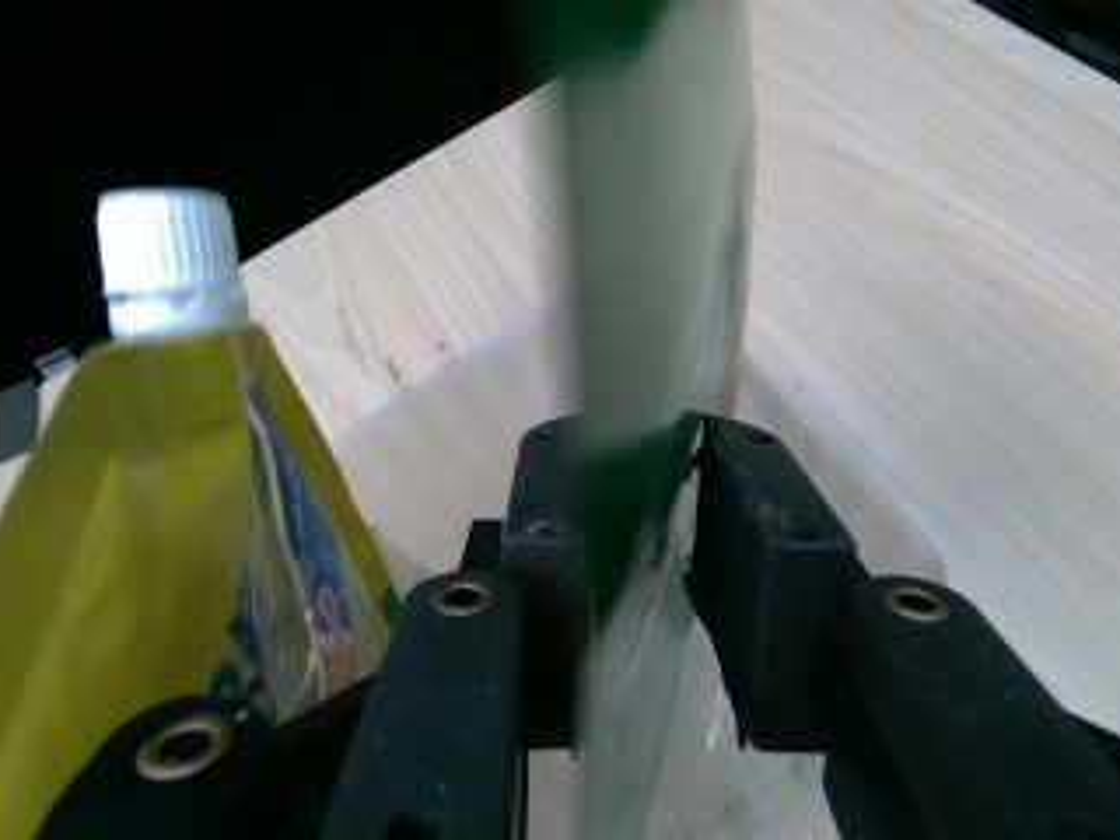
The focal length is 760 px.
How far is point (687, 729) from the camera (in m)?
0.249
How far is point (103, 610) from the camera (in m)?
0.091
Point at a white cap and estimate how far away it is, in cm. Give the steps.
Pixel: (169, 260)
Edges: (160, 185), (176, 332)
Apparent size = √((176 - 160)² + (332 - 185)²) = 148 px
Physical size ≈ 2.2 cm
Depth = focal length × physical size / apparent size = 760 × 2.2 / 148 = 11.3 cm
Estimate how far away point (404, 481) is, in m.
0.239
